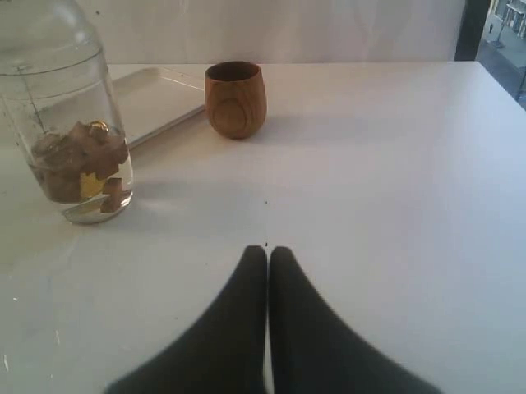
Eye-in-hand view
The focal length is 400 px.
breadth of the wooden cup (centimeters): 7
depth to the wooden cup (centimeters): 47
